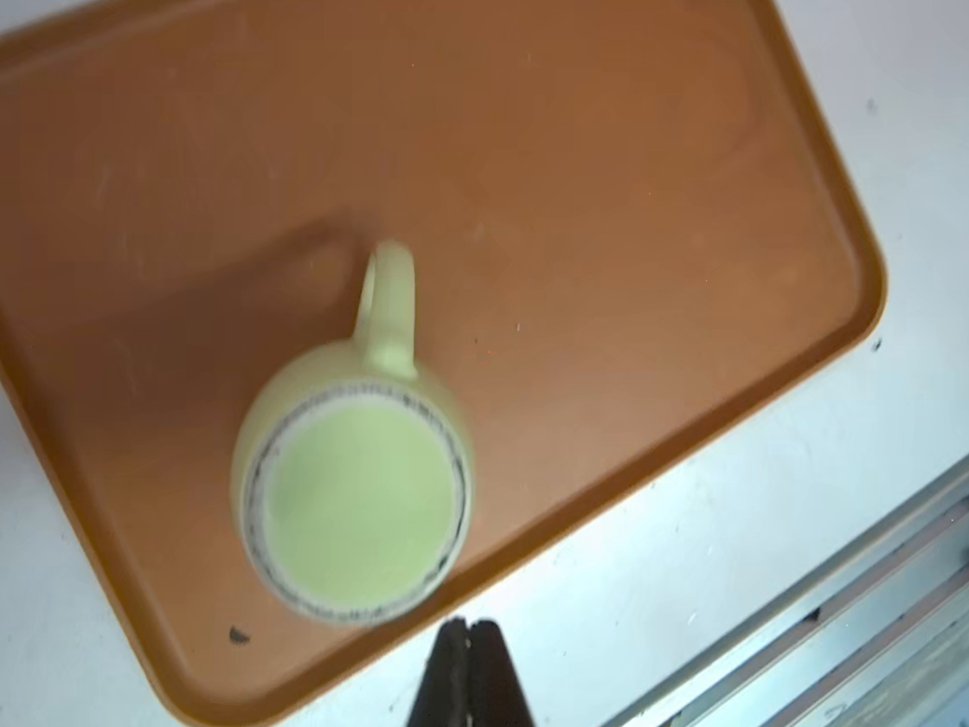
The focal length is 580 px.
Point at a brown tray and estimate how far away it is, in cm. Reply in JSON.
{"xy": [494, 72], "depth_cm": 27.0}
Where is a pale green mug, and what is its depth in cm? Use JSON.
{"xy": [350, 458], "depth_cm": 14.7}
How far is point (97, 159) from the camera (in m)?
0.233
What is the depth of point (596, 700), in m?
0.266
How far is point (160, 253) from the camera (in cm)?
23.6
